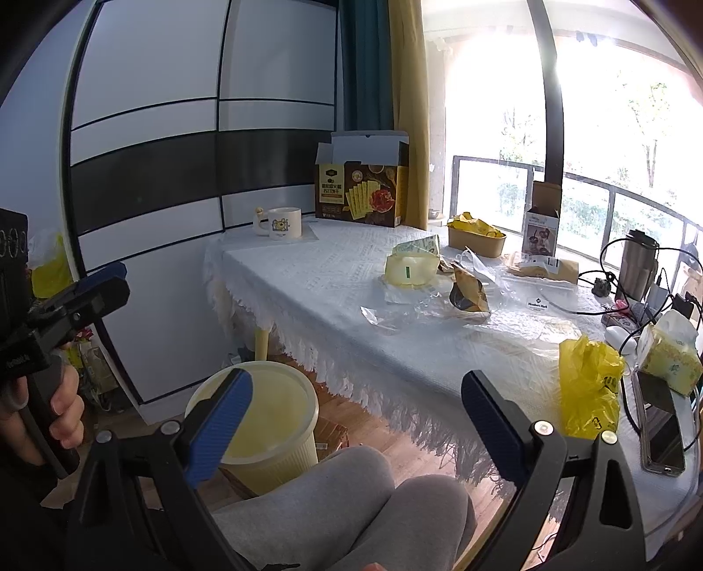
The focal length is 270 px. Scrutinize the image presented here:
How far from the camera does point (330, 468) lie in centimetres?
33.0

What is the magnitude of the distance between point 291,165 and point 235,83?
1.402 feet

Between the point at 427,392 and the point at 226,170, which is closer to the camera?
the point at 427,392

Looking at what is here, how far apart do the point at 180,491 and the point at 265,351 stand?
87.1cm

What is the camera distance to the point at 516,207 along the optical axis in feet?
6.576

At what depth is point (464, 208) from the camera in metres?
2.434

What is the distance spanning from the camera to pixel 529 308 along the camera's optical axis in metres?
0.380

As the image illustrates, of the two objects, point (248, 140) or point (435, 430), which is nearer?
point (435, 430)

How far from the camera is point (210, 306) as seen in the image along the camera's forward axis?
93.9 centimetres

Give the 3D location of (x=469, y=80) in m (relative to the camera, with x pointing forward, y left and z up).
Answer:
(1.792, -1.092, 2.041)

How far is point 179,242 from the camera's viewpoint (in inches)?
30.76

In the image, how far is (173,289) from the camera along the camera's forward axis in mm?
815

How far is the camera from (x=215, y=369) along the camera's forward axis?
1.030 metres

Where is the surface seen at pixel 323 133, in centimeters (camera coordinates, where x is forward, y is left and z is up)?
(101.2, 13.5, 69.5)

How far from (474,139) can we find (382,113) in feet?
5.936

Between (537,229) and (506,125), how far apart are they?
2.060 metres

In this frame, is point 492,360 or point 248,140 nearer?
point 492,360

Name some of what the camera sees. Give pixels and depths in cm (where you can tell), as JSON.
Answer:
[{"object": "brown crumpled snack bag", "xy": [468, 291], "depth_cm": 34.1}, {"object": "tissue pack", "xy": [670, 351]}, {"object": "yellow plastic bag", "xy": [589, 382]}, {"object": "phone", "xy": [661, 428]}, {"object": "yellow wrapper bag", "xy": [408, 268], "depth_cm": 43.4}, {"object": "pale yellow bin", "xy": [268, 421], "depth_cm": 49.7}]
